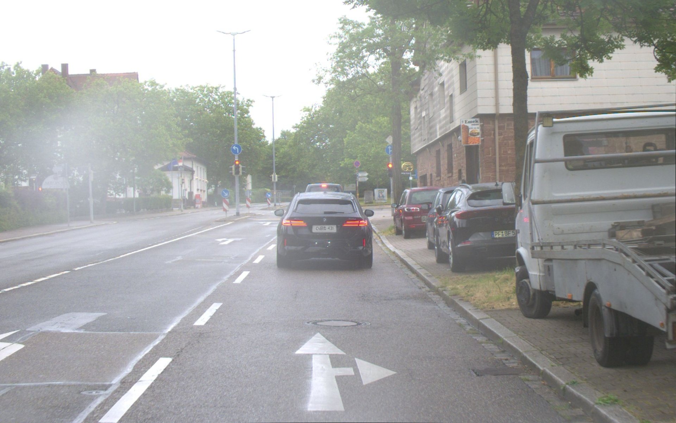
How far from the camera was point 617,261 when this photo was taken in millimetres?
9066

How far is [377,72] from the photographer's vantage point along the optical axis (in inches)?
1666

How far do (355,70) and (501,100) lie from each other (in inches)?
204

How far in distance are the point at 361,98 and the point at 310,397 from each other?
35739 millimetres

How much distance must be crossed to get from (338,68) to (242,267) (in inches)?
809

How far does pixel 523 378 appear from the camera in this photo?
9932mm

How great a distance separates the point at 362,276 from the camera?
2064 centimetres

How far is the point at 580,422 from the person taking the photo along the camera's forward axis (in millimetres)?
7966

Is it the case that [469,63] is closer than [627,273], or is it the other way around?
[627,273]

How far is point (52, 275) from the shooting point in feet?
69.3

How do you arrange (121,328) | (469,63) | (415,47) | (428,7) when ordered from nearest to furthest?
(121,328) < (428,7) < (415,47) < (469,63)

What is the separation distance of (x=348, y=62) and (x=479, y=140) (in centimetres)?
509

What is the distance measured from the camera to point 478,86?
41.8m

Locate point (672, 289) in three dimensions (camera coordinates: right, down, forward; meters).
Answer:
(2.22, 0.54, 7.96)

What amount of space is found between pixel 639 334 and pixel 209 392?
10.9ft

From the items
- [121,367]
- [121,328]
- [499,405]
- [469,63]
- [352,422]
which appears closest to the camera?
[352,422]

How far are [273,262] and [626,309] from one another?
52.2ft

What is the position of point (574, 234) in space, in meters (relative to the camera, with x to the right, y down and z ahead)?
(2.43, 0.28, 12.30)

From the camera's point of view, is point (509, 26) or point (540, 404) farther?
point (509, 26)

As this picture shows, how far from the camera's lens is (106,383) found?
9.50m

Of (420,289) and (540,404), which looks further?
(420,289)

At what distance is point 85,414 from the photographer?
8.05 m

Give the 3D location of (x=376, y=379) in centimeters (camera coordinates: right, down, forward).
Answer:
(33, 138, 974)
